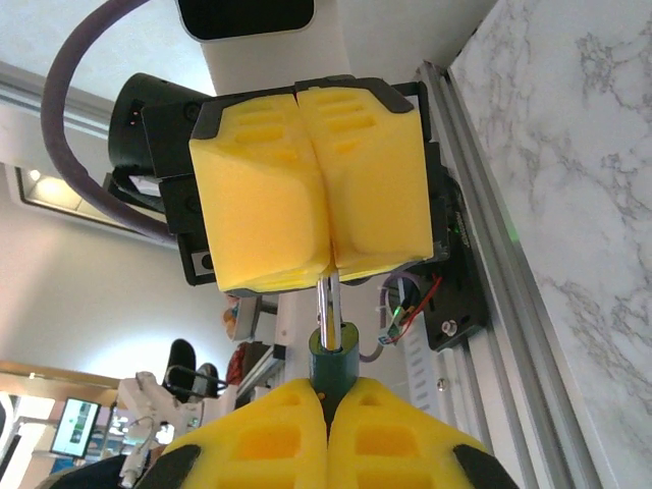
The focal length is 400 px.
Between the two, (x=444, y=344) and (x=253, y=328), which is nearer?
(x=444, y=344)

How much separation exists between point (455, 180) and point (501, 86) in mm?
100

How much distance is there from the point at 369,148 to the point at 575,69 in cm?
32.7

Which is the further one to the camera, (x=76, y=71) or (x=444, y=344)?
(x=76, y=71)

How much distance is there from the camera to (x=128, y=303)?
9.893 feet

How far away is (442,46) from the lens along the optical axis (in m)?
0.551

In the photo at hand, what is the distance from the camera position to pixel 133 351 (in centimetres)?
291.4

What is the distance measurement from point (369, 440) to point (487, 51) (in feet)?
1.532

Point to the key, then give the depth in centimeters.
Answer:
[328,326], 8.4 centimeters

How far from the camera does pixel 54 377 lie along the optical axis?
2698 mm

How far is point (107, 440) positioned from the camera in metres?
2.860

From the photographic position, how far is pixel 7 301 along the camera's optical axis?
2.738 m

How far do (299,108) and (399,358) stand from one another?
37.2cm

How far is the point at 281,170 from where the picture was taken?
68 mm

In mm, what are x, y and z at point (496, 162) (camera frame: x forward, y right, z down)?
(367, 157, -78)

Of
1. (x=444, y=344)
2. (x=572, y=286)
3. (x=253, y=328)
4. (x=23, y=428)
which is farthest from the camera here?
(x=23, y=428)

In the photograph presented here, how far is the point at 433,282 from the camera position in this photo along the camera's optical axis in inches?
15.13

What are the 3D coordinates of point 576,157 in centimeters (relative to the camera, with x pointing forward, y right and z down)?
(28.8, 18.1, -6.5)
